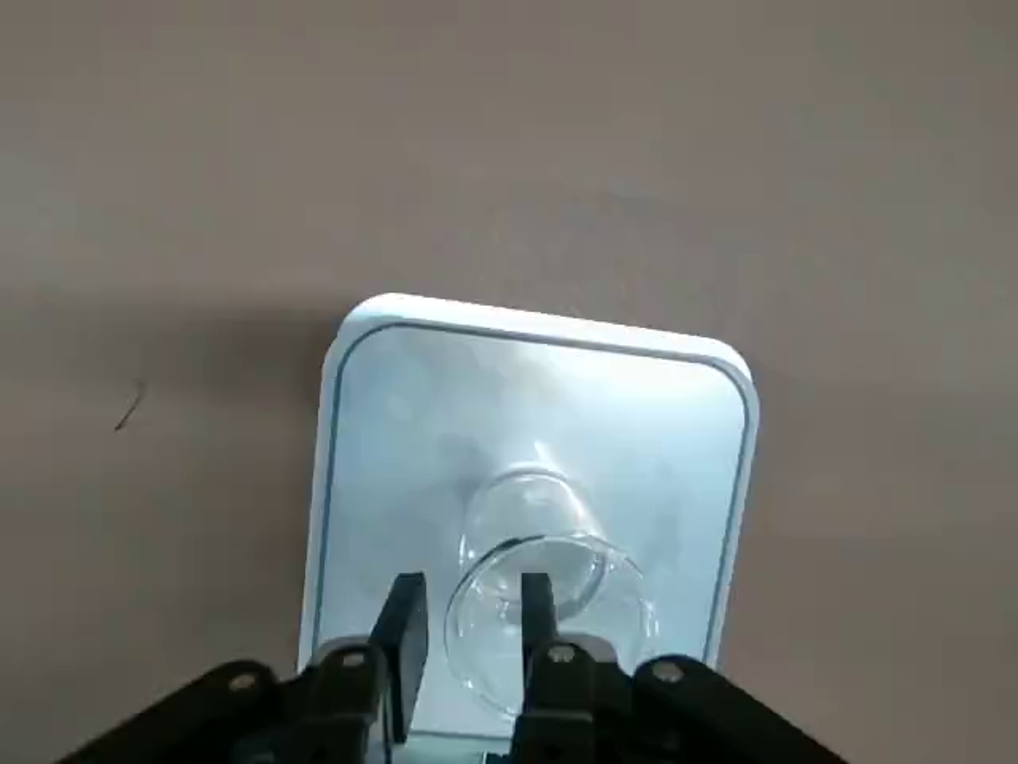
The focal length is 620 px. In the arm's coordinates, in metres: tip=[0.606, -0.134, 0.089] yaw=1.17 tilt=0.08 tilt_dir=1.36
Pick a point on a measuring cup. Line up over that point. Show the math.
Measuring cup: at (490, 624)
Spot straight below the gripper: (473, 536)
Error right in the image ≈ 0.005 m
Error up in the image ≈ -0.026 m
Image right, in the arm's axes = (cos(yaw), sin(yaw)) = (cos(1.17), sin(1.17)) = (0.390, 0.921)
Image up, in the arm's axes = (-sin(yaw), cos(yaw)) = (-0.921, 0.390)
Move = error right * image right + error up * image up = 0.005 * (0.390, 0.921) + (-0.026) * (-0.921, 0.390) = (0.026, -0.006) m
Target = tip + move = (0.606, -0.134) + (0.026, -0.006) = (0.632, -0.140) m
Length of the move = sqrt(0.026^2 + (-0.006)^2) = 0.027 m
Lined up already (within 0.02 m)? 0.027 >= 0.02, so no
